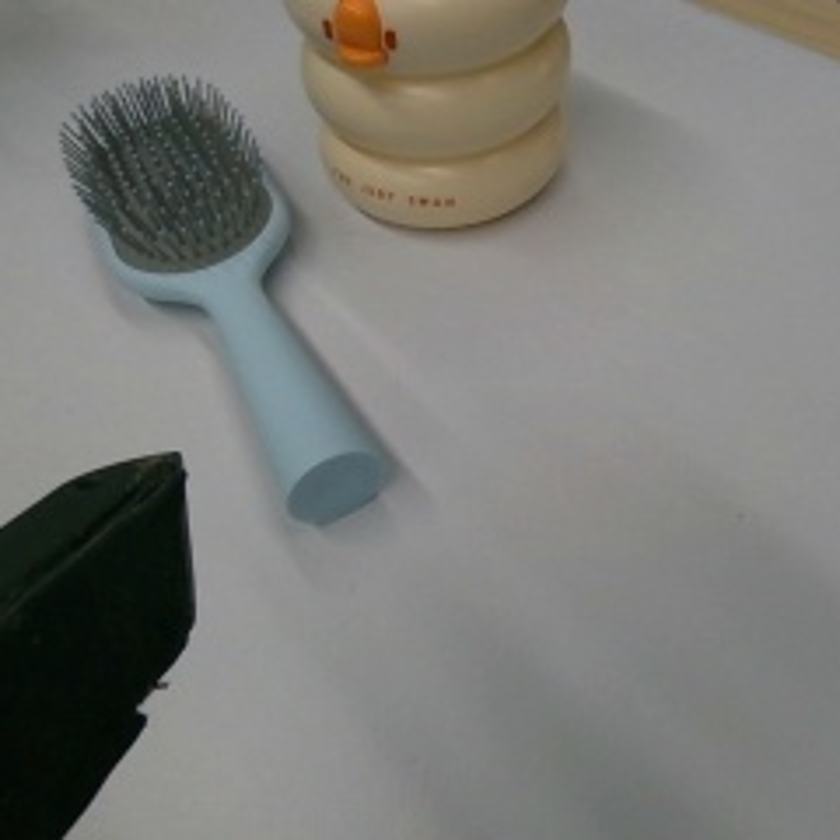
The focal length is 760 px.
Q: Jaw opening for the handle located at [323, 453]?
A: Around 1.1 inches across.
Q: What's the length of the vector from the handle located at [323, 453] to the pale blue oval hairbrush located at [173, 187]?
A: Roughly 5.6 inches in a straight line.
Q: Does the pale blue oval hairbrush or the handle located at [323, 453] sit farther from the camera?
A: I think the pale blue oval hairbrush.
